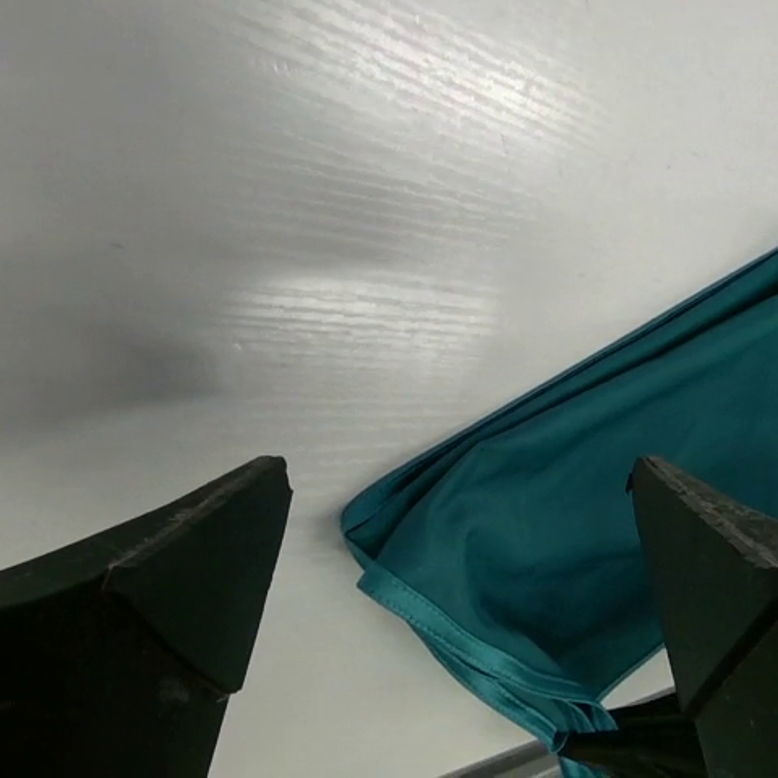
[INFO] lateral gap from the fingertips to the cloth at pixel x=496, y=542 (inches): 0.4 right
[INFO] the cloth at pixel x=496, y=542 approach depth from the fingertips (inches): 1.2
